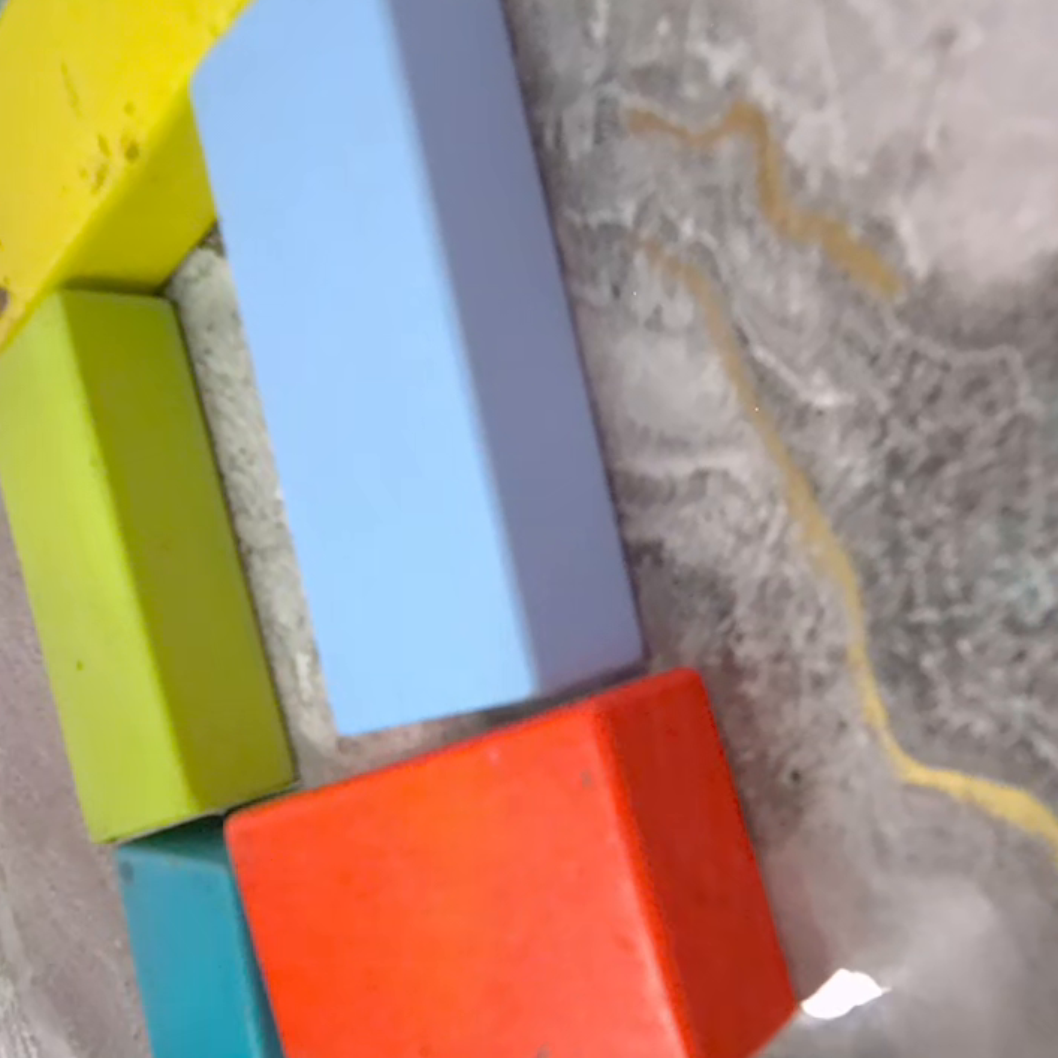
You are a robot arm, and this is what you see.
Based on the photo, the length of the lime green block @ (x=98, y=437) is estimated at 6 centimeters.
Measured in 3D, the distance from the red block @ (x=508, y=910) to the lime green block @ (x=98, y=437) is 8 centimeters.
